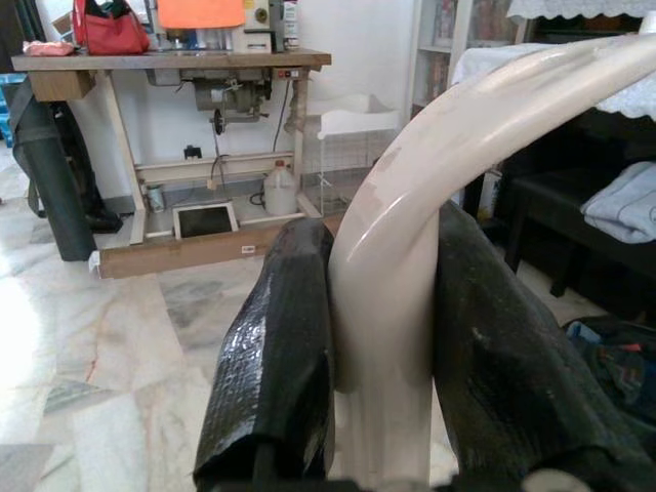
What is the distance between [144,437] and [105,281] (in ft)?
2.343

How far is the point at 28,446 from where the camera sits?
2.993 ft

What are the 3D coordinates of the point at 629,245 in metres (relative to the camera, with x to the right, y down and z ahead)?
(0.662, 0.019, 0.900)

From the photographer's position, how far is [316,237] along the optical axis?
0.080 m

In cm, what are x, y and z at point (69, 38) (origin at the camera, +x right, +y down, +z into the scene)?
(-92.9, -71.3, 149.1)

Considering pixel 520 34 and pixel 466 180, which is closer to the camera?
pixel 466 180

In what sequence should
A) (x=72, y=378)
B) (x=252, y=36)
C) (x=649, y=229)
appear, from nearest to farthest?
(x=649, y=229)
(x=72, y=378)
(x=252, y=36)

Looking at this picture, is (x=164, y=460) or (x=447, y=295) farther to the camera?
(x=164, y=460)

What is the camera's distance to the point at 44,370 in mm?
1098

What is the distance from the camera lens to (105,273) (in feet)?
4.777

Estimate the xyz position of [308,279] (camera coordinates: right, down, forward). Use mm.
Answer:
(-3, 7, 67)

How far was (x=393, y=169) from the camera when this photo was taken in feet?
0.215

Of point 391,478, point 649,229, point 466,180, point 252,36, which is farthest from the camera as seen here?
point 252,36

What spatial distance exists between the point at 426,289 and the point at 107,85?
1.707 m

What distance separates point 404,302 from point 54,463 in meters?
1.111

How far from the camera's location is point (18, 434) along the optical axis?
0.937 metres

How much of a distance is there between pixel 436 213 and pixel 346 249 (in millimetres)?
15

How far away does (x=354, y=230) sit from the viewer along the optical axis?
0.218 feet

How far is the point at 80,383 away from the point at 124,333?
0.628 ft

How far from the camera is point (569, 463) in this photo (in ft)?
0.202

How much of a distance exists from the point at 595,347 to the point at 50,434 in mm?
1201

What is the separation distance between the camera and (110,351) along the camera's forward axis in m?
1.163

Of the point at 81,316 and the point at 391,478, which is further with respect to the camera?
the point at 81,316
